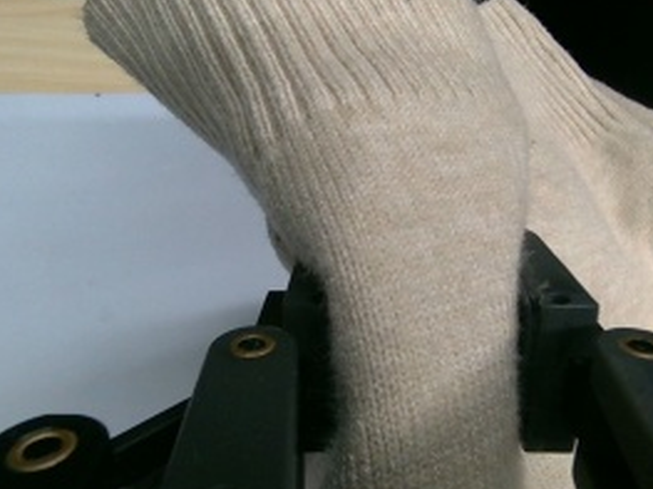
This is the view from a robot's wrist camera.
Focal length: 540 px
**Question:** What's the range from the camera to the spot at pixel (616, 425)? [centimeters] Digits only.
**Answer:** 6.6

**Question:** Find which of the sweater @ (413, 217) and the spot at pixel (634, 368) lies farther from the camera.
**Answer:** sweater @ (413, 217)

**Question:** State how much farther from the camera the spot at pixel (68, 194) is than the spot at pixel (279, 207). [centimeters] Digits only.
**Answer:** 21.8

